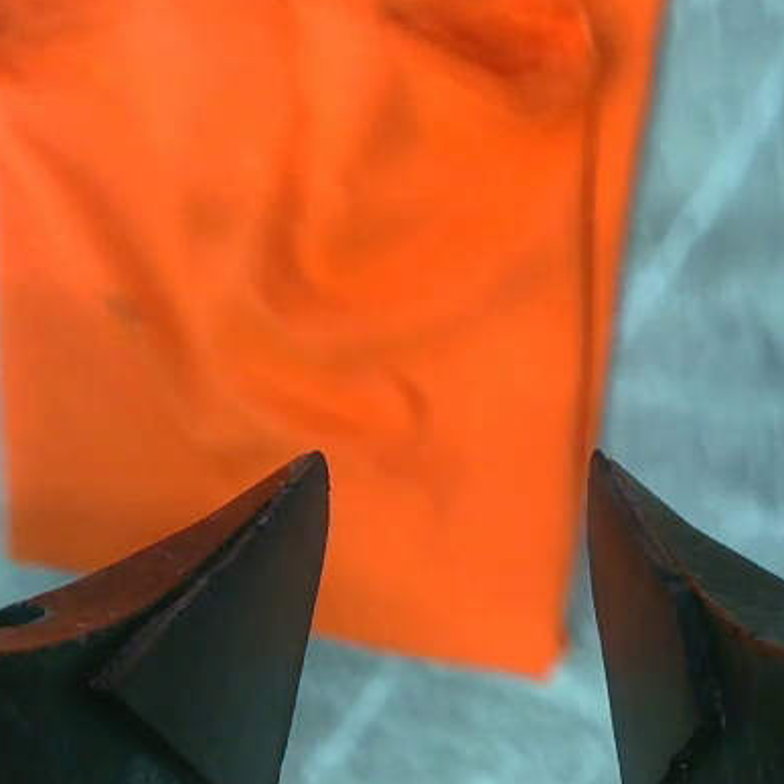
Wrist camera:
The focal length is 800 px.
Q: Forward distance along the gripper's pointing direction, fingertips to the orange cloth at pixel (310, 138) (cm)? Spell it out.
A: Eleven centimetres.
Q: From the wrist camera, does the orange cloth show up left or right of the gripper?
A: Left.
